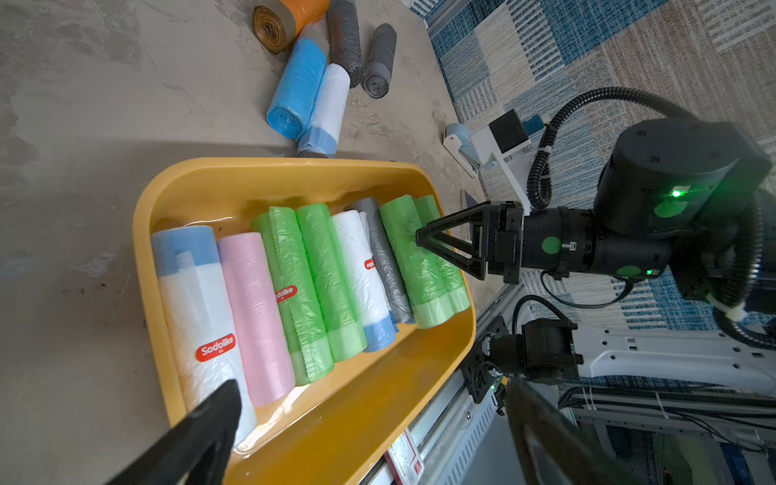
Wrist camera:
**Hand placement for shoving the white roll near column 319, row 140 toward the gripper: right or left side of it, from the camera's view?**
left

**Sweeping a ruler's edge top-to-bottom across the picture, which object does it meet first, the green roll near column 343, row 324 or the grey plastic roll near column 367, row 206?**
the grey plastic roll

